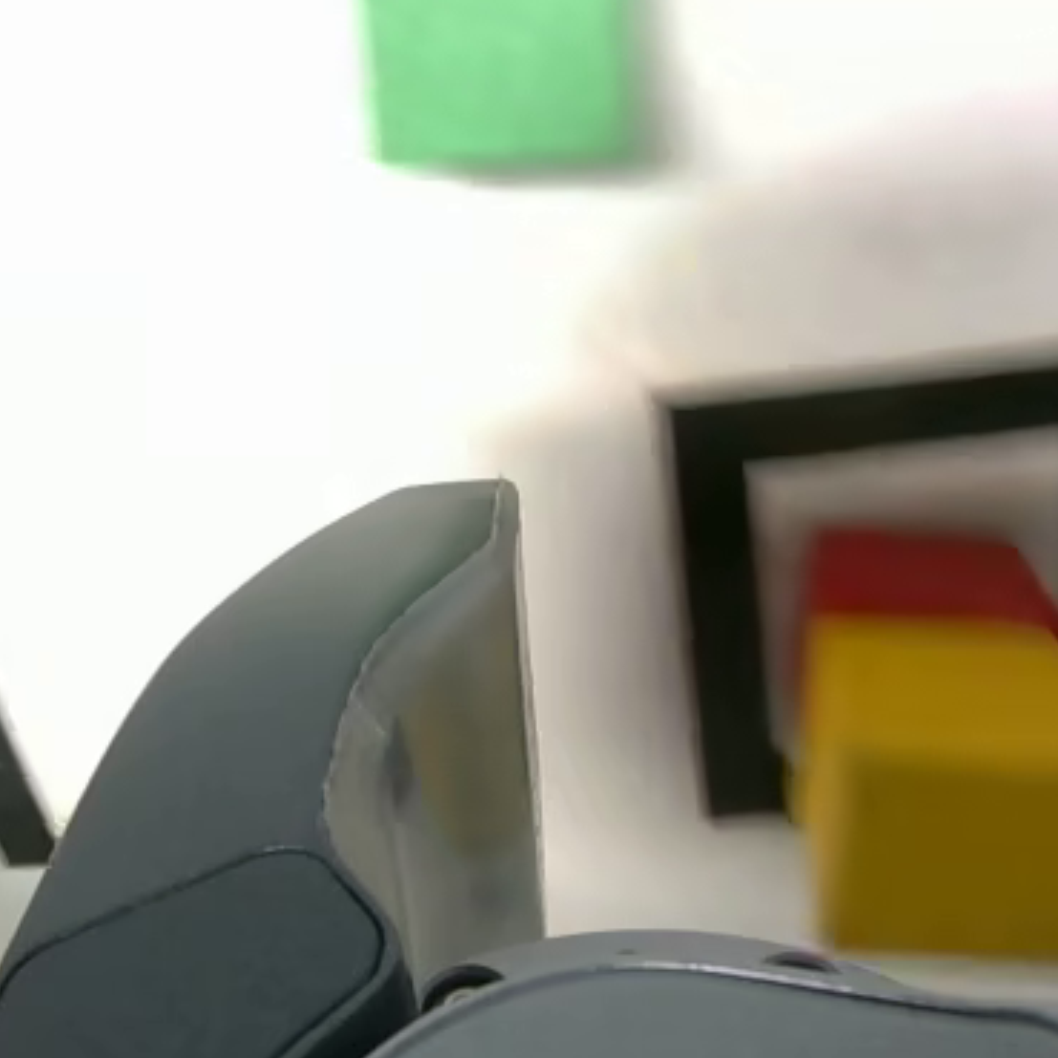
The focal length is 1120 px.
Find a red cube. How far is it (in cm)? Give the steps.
Position in the image: (924, 580)
Opposite edges: (810, 569), (1054, 601)
Apparent span = sqrt((1054 - 810)**2 + (601 - 569)**2) = 246 px
Physical span ~ 4.4 cm
Distance from the camera = focal length * physical span / apparent span = 1120 * 4.4 / 246 = 20.0 cm
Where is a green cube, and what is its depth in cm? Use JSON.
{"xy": [494, 30], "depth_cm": 16.0}
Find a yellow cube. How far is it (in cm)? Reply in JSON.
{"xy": [953, 787], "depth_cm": 16.5}
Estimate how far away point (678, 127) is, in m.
0.20
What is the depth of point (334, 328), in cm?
22.4
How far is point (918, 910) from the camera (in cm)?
17.7
